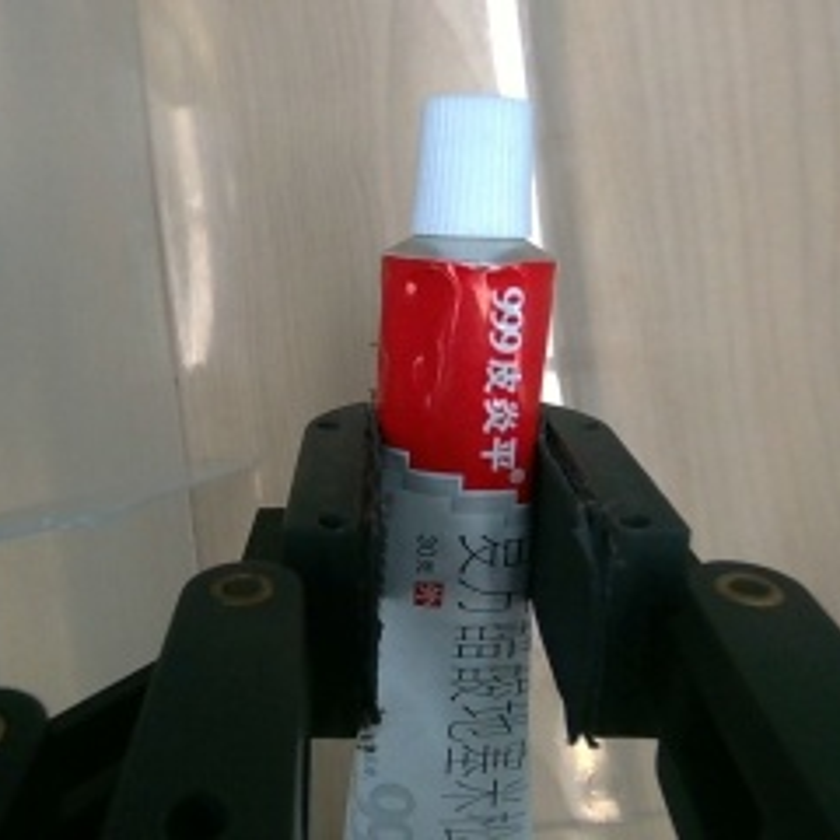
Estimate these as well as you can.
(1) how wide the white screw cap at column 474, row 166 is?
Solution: roughly 1.4 cm
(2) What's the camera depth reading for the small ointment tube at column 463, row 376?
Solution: roughly 9.2 cm
